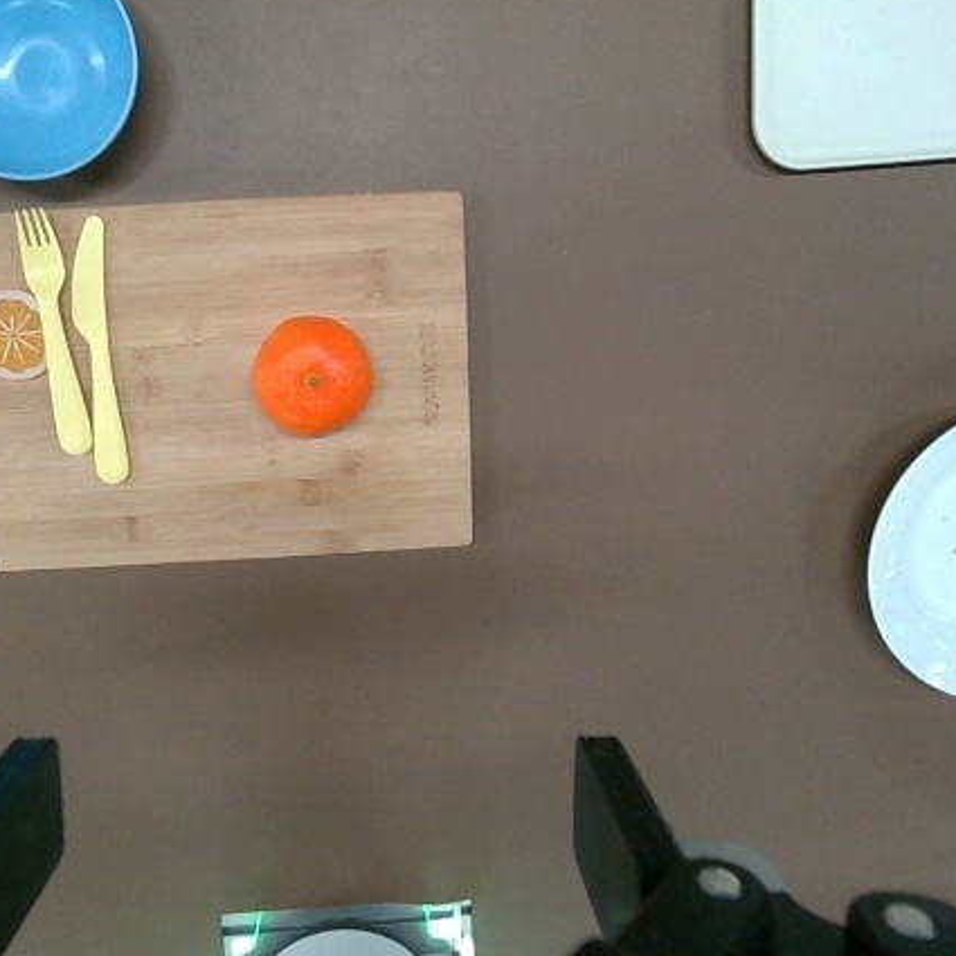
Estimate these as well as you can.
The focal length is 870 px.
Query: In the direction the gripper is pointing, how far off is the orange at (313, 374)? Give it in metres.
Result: Around 0.363 m.
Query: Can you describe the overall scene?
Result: A brownish-grey surface is seen from above, with a light brown board on the left holding a whole orange citrus fruit, a yellow fork and knife, and a citrus-slice-patterned item. A blue dish is at the top left, a white rectangular tray at the top right, and a white plate at the right edge. Dark gripper fingers show at the bottom of the view.
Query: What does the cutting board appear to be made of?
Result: Wood or bamboo
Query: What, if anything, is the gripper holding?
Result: The gripper is not holding anything.
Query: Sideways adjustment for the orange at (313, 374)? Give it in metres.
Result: Left by 0.027 m.
